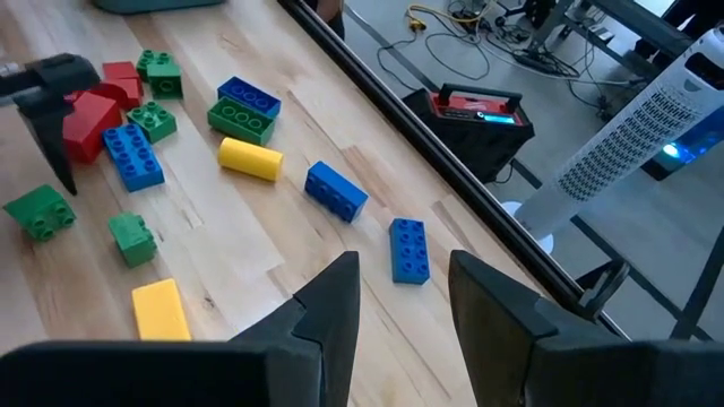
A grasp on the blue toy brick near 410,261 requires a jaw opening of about 34 mm.
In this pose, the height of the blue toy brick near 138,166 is 25 mm.
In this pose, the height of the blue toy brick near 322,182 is 33 mm.
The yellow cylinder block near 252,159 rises 29 mm from the table.
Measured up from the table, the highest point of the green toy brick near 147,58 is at 25 mm.
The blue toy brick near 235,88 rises 24 mm from the table.
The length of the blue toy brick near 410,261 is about 64 mm.
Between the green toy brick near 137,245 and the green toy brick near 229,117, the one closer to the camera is the green toy brick near 137,245.
